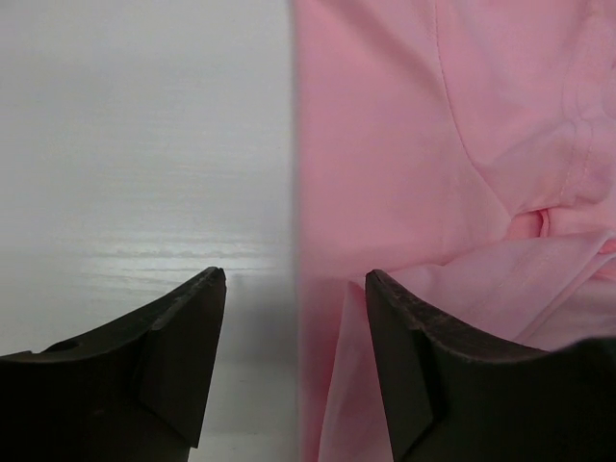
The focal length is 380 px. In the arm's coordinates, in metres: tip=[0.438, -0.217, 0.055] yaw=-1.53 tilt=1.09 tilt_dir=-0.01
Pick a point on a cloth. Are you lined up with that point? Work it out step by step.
Cloth: pixel (458, 125)
Where the gripper would land if it went straight down: (291, 283)
Gap right in the picture ≈ 0.087 m
Gap up in the picture ≈ 0.083 m
Picture right, in the arm's axes = (cos(yaw), sin(yaw)) = (cos(-1.53), sin(-1.53)) = (0.041, -0.999)
Picture up, in the arm's axes = (-sin(yaw), cos(yaw)) = (0.999, 0.041)
Move = gap right × picture right + gap up × picture up = 0.087 × (0.041, -0.999) + 0.083 × (0.999, 0.041) = (0.086, -0.084) m
Goal = tip + move = (0.438, -0.217) + (0.086, -0.084) = (0.524, -0.301) m
Distance to move = √(0.086² + (-0.084)²) = 0.120 m
Lined up (within 0.02 m)? 0.120 ≥ 0.02, so no
